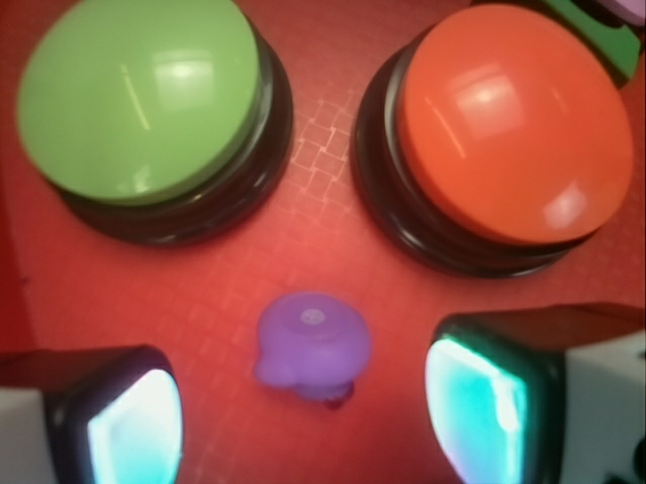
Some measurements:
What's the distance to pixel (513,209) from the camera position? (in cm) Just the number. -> 8.2
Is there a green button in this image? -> yes
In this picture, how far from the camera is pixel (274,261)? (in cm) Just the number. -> 11.1
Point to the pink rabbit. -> can't see any pink rabbit
